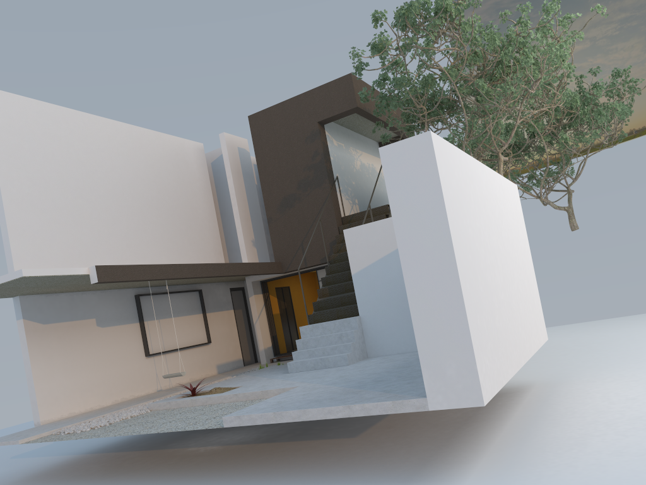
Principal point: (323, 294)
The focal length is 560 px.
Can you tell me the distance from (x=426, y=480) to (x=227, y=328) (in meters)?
9.45

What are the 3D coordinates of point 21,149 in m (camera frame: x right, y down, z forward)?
(-5.32, -2.57, 9.83)

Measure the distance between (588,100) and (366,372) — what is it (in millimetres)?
11149

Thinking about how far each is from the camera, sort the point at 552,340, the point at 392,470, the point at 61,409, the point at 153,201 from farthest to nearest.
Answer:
the point at 552,340 > the point at 153,201 > the point at 61,409 > the point at 392,470

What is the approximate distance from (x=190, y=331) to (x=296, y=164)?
446cm

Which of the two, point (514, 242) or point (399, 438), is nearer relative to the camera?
point (399, 438)

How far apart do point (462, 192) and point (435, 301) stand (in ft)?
3.92

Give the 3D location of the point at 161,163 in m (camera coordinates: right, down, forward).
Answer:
(-3.73, -3.02, 12.83)

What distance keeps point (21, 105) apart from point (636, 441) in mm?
10709

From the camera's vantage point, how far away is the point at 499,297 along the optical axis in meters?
5.89

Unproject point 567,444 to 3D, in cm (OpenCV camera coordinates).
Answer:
(232, 141, 528)

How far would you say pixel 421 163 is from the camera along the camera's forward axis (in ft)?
15.6

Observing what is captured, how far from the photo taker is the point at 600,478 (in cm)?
430

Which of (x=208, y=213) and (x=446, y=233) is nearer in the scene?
(x=446, y=233)

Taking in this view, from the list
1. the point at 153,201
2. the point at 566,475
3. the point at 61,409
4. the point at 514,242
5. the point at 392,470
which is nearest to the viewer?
the point at 566,475

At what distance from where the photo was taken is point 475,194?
19.0ft

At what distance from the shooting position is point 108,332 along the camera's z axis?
10734mm

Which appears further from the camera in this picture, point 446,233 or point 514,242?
point 514,242

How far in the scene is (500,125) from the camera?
10426mm

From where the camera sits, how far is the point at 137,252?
1172cm

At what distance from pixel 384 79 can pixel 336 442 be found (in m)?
7.05

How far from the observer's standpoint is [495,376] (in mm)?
5142

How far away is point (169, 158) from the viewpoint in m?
13.1
